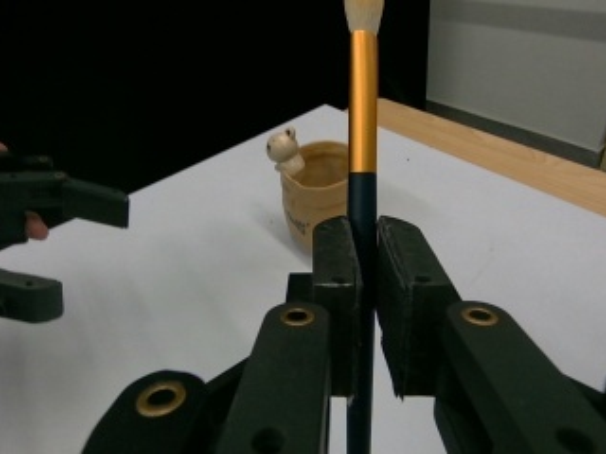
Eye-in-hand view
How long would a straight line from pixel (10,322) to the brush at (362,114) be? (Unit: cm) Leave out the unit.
40.5

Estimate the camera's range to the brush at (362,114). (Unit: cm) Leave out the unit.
8.6

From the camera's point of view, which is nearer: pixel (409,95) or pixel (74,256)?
pixel (74,256)

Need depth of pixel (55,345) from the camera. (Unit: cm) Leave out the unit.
34.1

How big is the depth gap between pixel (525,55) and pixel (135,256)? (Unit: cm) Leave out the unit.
90.8

